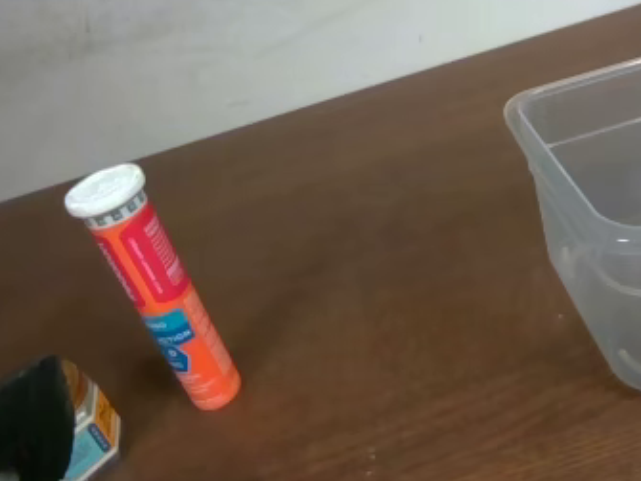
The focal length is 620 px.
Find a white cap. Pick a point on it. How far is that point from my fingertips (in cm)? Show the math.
Where the fingertips would meet: pixel (370, 385), depth ≈ 9.5 cm
White cap: pixel (113, 184), depth ≈ 26.5 cm
Forward = object depth − fingertip depth = 26.5 − 9.5 = 17.0 cm
Right of the fingertips ≈ -11.1 cm
Down from the fingertips ≈ -2.5 cm
Straight-line distance = √(forward² + right² + down²) = √(17.0² + (-11.1)² + (-2.5)²) = 20.5 cm
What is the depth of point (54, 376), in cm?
9.1
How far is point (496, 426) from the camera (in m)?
0.275
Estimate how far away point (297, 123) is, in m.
0.606
